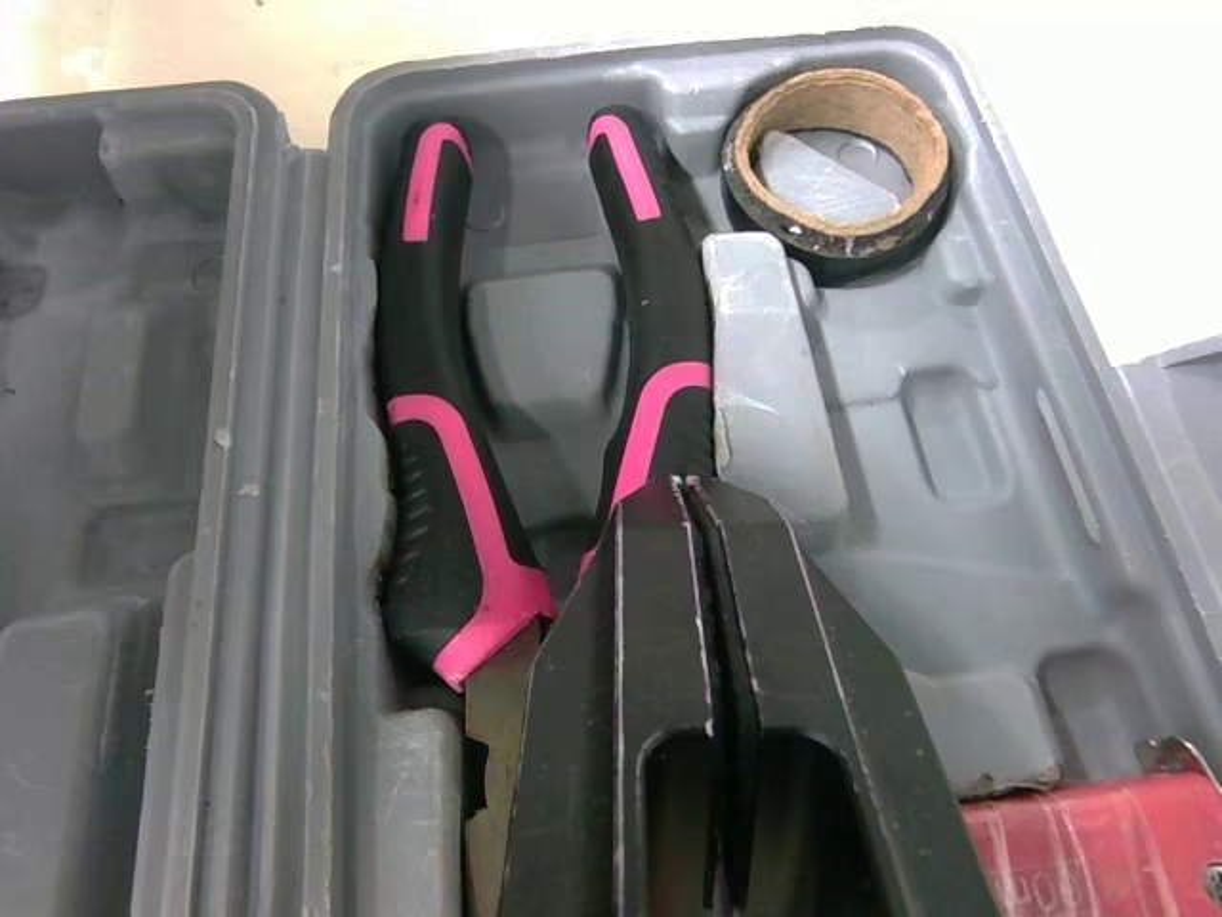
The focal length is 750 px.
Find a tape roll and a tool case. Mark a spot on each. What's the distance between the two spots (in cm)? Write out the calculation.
Tape roll: pixel (863, 104), depth ≈ 13.0 cm
Tool case: pixel (222, 746), depth ≈ 8.6 cm
Difference in the image plane ≈ 13.1 cm
Depth difference = 13.0 - 8.6 = 4.4 cm
Distance = sqrt(difference in the image plane^2 + depth difference^2) = sqrt(13.1^2 + 4.4^2) = 13.8 cm
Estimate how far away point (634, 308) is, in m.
0.115
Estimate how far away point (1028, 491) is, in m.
0.108
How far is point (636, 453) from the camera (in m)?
0.101
